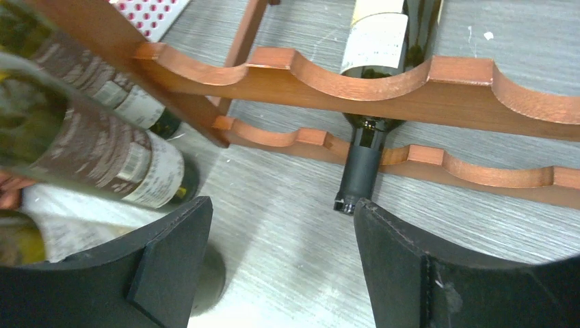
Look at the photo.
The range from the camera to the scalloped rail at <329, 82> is 169 mm.
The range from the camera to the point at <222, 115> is 307 mm.
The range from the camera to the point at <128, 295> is 74 mm.
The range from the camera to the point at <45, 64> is 226 mm.
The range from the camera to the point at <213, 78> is 199 mm.
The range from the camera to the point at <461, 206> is 250 mm.
